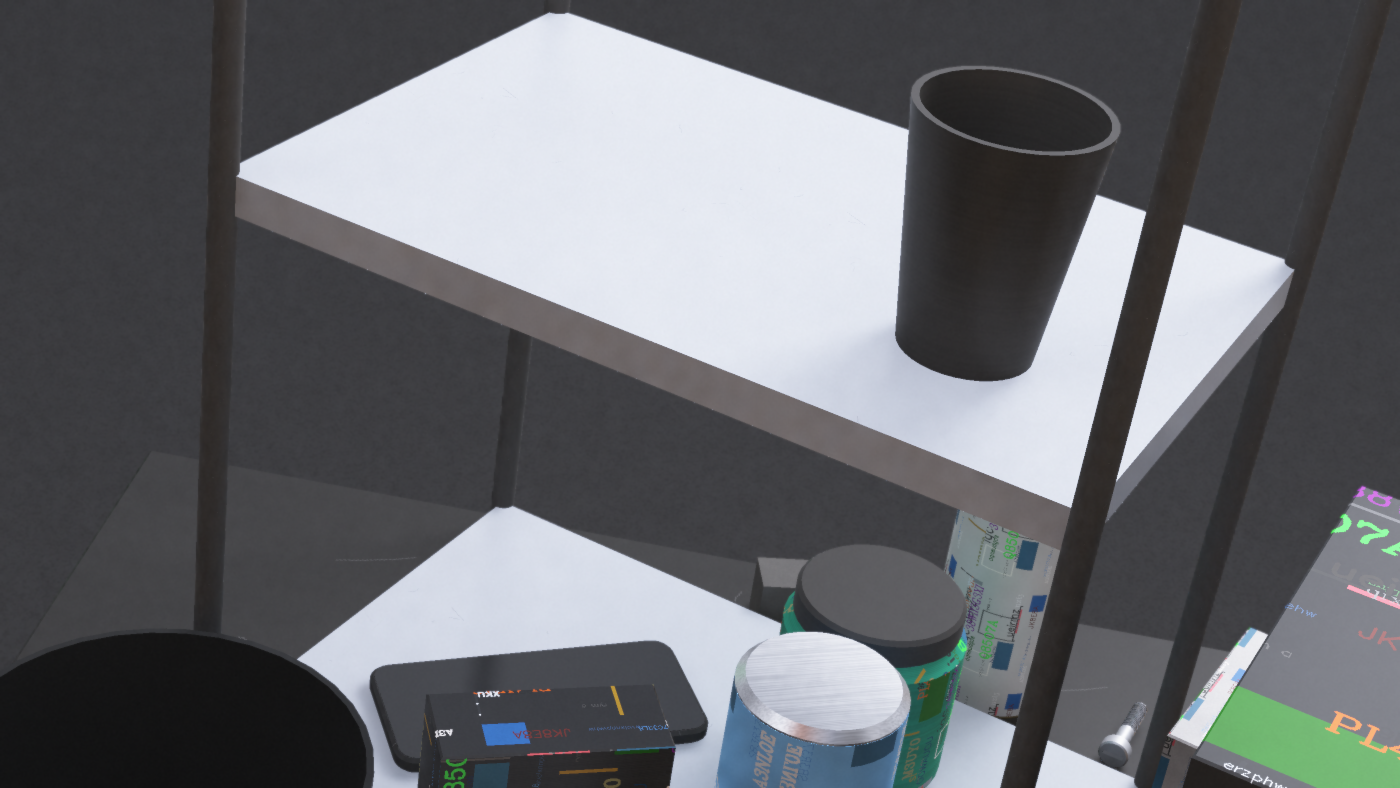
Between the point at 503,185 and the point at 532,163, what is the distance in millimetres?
26

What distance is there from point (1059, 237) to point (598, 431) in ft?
6.88

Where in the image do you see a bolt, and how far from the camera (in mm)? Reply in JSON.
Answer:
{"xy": [1119, 743], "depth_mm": 1164}

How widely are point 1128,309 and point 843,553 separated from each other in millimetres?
361

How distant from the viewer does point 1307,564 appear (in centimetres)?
287.5

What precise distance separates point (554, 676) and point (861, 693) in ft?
0.66

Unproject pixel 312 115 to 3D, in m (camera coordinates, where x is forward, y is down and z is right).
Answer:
(3.589, -0.419, -0.583)

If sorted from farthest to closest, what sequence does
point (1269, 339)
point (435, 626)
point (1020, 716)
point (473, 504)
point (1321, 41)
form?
point (1321, 41) > point (473, 504) > point (435, 626) > point (1269, 339) > point (1020, 716)

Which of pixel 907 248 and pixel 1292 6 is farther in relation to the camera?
pixel 1292 6

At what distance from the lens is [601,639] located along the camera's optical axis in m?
1.18

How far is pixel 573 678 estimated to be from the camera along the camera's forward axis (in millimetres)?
1133

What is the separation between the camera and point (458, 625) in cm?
117.1

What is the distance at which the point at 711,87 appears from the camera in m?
1.07

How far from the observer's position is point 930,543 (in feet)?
9.20

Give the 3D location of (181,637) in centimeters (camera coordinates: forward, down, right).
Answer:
(101.2, 10.3, -22.0)

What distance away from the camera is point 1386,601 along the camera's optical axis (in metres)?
0.75

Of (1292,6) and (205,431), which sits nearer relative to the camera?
(205,431)

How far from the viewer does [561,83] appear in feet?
3.46
